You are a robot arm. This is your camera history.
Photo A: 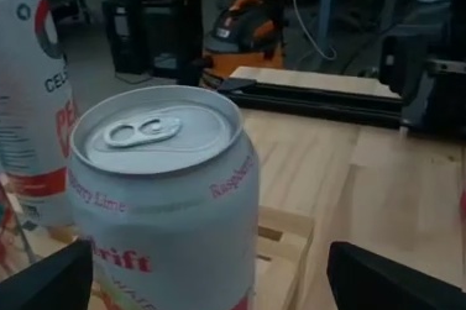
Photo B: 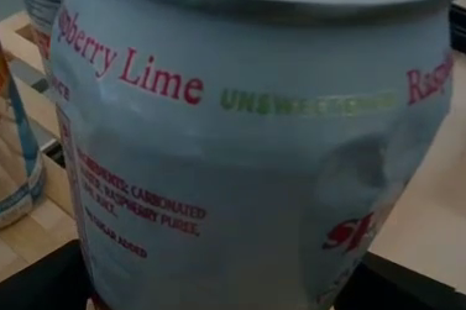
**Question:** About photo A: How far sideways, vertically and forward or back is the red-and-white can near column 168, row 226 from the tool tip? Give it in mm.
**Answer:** 14 to the left, 8 up, 8 forward

